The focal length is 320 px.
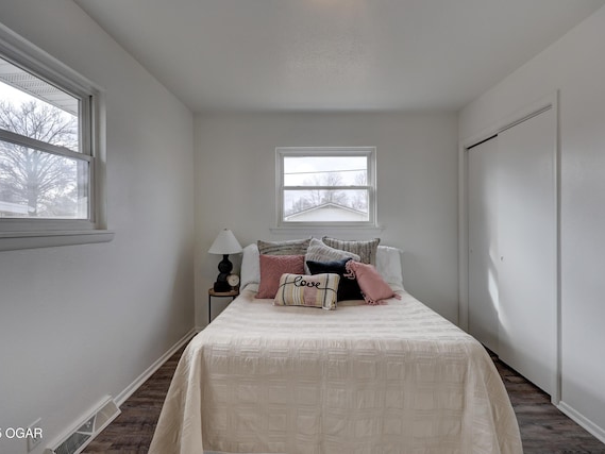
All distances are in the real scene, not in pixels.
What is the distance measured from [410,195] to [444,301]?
1203mm

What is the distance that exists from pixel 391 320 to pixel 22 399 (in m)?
1.93

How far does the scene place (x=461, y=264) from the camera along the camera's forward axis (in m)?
3.33

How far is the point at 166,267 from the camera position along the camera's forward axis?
2809mm

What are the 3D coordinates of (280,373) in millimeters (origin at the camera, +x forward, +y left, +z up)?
(1544, 109, -718)

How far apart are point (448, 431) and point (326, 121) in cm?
287

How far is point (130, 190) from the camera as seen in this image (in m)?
2.24

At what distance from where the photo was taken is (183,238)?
3.17 meters

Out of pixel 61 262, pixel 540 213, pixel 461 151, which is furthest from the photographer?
pixel 461 151

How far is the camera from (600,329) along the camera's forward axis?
1765 mm

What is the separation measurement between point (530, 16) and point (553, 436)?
2404 mm

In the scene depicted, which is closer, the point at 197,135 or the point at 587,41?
the point at 587,41

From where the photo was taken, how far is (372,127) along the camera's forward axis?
3.40 m

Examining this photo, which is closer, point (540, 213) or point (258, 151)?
point (540, 213)

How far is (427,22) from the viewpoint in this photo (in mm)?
1860

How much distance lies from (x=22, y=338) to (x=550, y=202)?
310cm

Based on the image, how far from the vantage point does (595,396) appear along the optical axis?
1783mm

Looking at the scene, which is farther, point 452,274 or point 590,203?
point 452,274

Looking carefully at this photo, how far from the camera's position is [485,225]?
296 centimetres

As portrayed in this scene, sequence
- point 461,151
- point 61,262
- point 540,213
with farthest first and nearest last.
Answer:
1. point 461,151
2. point 540,213
3. point 61,262

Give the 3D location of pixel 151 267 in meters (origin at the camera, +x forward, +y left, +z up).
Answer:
(2.53, 1.21, -0.32)

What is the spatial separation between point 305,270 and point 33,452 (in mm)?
1960

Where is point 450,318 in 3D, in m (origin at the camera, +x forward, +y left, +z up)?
(3.38, -1.58, -0.98)
